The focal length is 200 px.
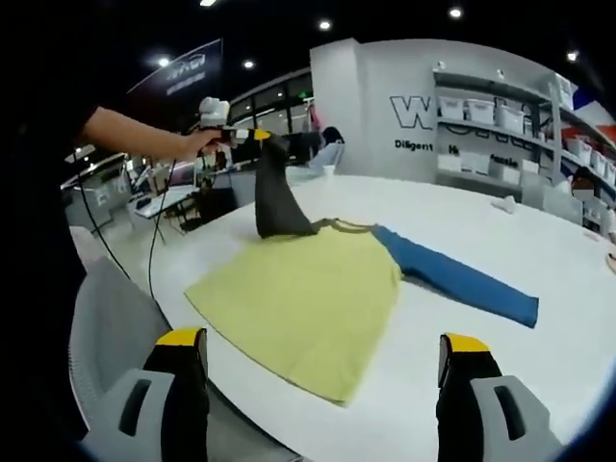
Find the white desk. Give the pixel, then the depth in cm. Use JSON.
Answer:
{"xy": [462, 241], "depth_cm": 43.2}

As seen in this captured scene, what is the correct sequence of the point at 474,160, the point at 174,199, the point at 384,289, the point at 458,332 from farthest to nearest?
1. the point at 474,160
2. the point at 174,199
3. the point at 384,289
4. the point at 458,332

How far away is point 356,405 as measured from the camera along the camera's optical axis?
16.2 cm

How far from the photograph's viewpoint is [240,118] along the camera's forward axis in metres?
4.049

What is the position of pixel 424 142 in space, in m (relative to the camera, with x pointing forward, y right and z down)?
(2.142, 1.355, -1.257)

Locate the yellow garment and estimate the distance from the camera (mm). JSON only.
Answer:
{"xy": [308, 298], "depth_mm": 323}

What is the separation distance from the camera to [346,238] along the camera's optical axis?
1.624ft

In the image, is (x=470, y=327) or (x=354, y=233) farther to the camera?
(x=354, y=233)

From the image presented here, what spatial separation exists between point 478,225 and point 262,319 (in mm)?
651

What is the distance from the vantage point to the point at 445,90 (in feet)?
5.298

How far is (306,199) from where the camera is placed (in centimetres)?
82.7

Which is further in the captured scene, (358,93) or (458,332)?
(358,93)

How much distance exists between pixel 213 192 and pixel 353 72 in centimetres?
250.8

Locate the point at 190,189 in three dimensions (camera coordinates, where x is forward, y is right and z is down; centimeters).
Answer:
(70.0, -53.4, -21.4)

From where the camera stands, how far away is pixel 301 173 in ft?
7.214

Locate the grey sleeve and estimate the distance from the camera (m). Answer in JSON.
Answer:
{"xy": [275, 197], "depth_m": 0.506}

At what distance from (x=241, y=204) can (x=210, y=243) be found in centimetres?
214.7

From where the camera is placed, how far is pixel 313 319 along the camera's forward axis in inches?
11.13

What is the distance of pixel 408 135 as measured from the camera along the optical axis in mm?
2208

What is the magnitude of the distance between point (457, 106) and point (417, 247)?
1986 mm
